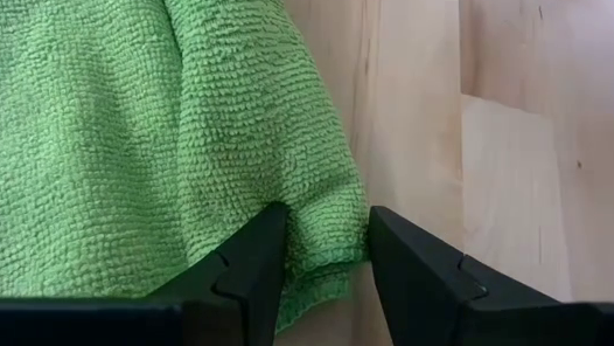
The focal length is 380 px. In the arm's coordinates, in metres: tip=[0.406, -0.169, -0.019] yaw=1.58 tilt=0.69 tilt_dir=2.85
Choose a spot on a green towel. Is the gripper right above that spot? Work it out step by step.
Green towel: at (130, 118)
Going straight down, the gripper lands at: (333, 225)
Error right in the picture ≈ -0.059 m
Error up in the picture ≈ 0.028 m
Picture right, in the arm's axes = (cos(yaw), sin(yaw)) = (cos(1.58), sin(1.58)) = (-0.009, 1.000)
Picture up, in the arm's axes = (-sin(yaw), cos(yaw)) = (-1.000, -0.009)
Move = error right × picture right + error up × picture up = -0.059 × (-0.009, 1.000) + 0.028 × (-1.000, -0.009) = (-0.027, -0.059) m
Goal = tip + move = (0.406, -0.169) + (-0.027, -0.059) = (0.379, -0.228) m
Distance to move = √((-0.027)² + (-0.059)²) = 0.065 m
Lined up (within 0.02 m)? 0.065 ≥ 0.02, so no
